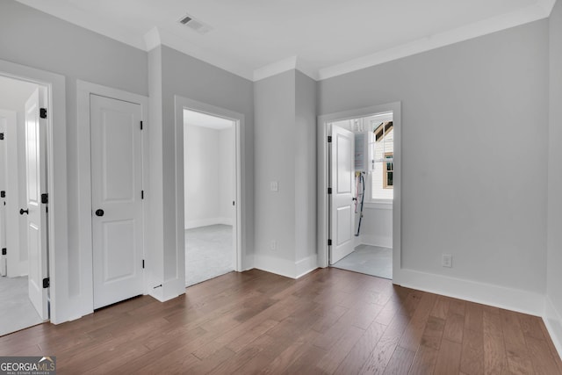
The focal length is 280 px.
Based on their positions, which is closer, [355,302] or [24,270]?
[355,302]

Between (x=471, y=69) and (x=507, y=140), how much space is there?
768 millimetres

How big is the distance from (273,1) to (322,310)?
2730 mm

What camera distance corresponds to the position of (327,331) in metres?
2.24

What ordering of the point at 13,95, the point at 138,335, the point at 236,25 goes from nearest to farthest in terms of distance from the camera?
the point at 138,335 < the point at 236,25 < the point at 13,95

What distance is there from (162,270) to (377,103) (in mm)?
2986

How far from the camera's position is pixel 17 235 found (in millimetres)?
3482

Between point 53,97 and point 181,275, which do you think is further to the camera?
point 181,275

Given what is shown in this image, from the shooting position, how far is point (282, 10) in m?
2.48

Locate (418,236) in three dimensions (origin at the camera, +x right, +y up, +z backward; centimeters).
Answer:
(149, -53, -306)

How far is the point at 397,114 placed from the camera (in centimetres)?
316

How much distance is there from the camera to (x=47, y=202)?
2.37 metres

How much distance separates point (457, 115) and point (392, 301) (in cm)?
195

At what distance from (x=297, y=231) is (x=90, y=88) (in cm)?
256

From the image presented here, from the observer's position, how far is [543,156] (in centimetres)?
244

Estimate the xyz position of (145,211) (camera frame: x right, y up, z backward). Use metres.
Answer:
(-1.40, -0.25, -2.93)

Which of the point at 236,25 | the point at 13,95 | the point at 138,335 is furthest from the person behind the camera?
the point at 13,95

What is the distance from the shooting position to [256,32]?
9.32 ft

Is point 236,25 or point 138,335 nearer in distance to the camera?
point 138,335

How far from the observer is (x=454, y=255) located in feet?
9.39

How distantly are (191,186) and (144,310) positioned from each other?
16.3ft

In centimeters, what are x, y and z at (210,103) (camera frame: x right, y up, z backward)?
(-82, 98, -329)

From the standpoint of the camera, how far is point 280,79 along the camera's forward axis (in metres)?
3.57
